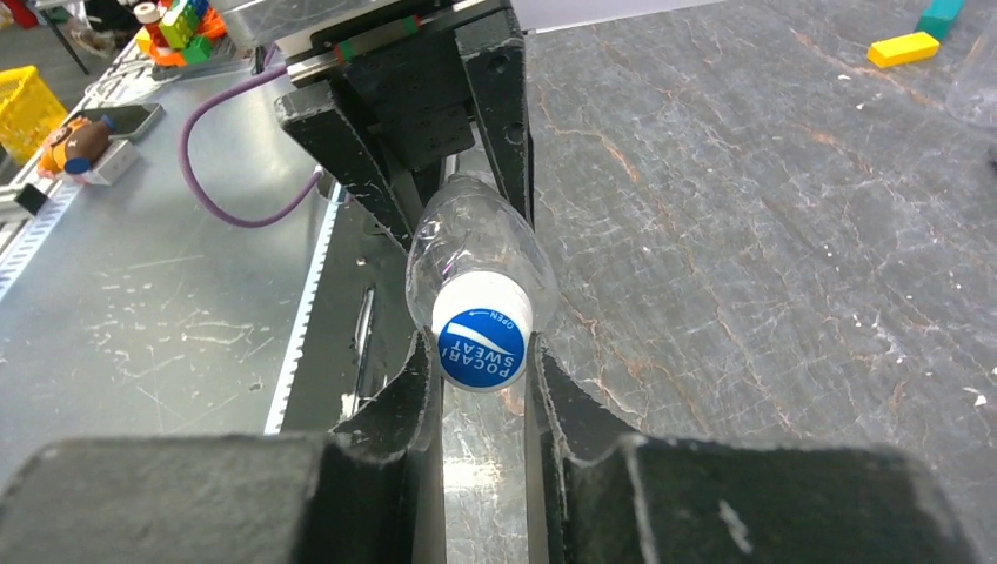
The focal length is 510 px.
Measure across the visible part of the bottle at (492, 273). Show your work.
Real size ≈ 5.4 cm
Opposite edges: (413, 318), (540, 247)
Size in the image = √((540 − 413)² + (318 − 247)²) = 145 px
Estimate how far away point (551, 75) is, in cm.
57.4
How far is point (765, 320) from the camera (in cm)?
35.2
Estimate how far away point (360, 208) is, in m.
0.49
